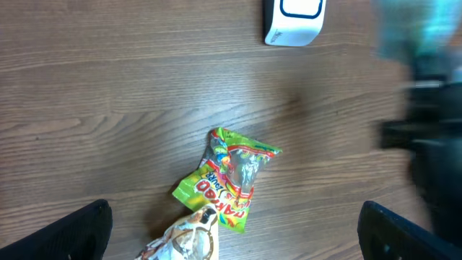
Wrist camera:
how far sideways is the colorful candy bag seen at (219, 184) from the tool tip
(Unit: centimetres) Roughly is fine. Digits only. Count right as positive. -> -2
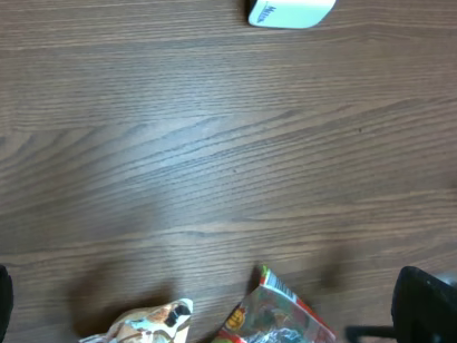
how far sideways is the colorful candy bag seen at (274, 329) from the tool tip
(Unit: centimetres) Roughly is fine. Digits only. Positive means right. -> 9
